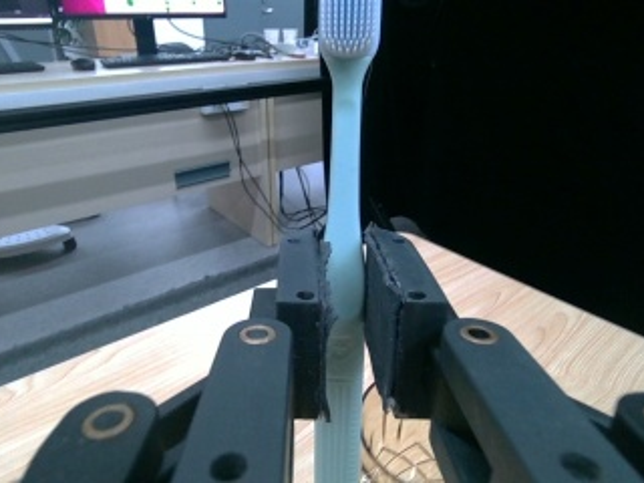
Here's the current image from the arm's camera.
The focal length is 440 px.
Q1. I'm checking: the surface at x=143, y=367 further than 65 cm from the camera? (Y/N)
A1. N.

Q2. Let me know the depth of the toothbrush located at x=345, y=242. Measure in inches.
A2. It's 4.1 in away.

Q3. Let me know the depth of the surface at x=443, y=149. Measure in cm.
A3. Maybe 147.6 cm.

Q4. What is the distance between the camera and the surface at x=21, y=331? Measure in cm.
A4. Approximately 131.9 cm.

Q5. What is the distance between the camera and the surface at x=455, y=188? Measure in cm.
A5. Approximately 147.0 cm.

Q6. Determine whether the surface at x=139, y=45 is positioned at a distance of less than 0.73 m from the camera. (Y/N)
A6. N.

